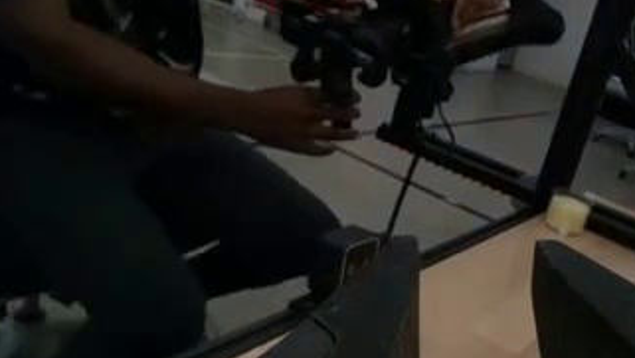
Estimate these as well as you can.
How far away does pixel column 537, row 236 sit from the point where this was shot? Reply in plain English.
Looks like 70.2 cm.

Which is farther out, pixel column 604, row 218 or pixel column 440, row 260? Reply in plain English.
Looks like pixel column 604, row 218.

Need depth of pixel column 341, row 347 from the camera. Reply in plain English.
Estimated at 7.0 cm.

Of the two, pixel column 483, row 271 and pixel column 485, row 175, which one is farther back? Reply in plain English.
The farther one is pixel column 485, row 175.

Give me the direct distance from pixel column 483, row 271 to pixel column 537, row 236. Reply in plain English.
About 15.4 cm, straight-line.

